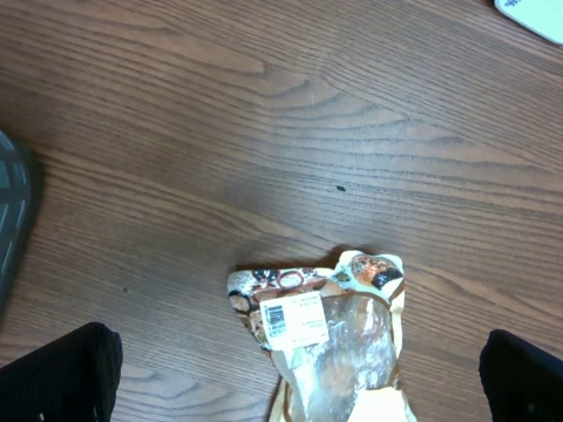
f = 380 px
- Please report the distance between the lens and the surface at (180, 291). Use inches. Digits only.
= 13.2
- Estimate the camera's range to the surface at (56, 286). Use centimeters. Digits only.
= 32.9
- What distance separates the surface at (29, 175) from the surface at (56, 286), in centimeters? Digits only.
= 10.1
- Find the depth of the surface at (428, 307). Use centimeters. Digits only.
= 35.2
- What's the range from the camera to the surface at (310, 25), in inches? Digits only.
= 12.4
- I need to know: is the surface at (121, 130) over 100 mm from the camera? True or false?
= true
